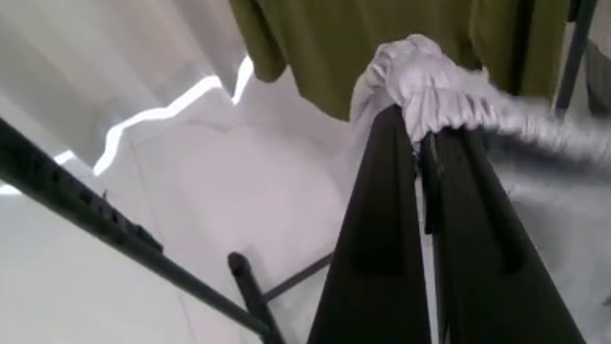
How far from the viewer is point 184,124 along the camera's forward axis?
4.695 feet

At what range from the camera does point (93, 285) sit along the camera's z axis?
127.0cm

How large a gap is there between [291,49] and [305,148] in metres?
0.629

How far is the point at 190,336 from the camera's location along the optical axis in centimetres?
114.4

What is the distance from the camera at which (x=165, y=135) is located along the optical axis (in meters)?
1.430

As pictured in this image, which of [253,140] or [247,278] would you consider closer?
[247,278]

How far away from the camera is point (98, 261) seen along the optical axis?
51.02 inches

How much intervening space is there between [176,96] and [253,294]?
585mm

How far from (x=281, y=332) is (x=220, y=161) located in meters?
0.469

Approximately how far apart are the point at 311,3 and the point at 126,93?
881mm

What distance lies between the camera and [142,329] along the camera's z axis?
1183 millimetres

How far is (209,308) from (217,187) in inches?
11.63

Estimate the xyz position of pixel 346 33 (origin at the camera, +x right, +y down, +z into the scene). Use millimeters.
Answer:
(48, -162, 586)

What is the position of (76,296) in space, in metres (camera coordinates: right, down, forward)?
(-0.522, 0.282, 1.269)

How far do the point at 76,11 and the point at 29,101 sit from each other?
0.775 ft

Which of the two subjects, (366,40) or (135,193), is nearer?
(366,40)

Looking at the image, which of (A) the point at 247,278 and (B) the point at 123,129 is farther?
(B) the point at 123,129

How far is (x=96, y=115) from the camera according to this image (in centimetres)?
133.9

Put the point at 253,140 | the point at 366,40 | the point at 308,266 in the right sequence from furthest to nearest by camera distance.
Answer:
1. the point at 253,140
2. the point at 308,266
3. the point at 366,40

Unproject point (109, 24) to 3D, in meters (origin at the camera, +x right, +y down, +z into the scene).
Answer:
(-0.434, -0.332, 1.169)

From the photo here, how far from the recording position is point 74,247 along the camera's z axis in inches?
52.50

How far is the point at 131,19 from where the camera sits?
46.53 inches

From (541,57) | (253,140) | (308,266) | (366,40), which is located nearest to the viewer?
(541,57)
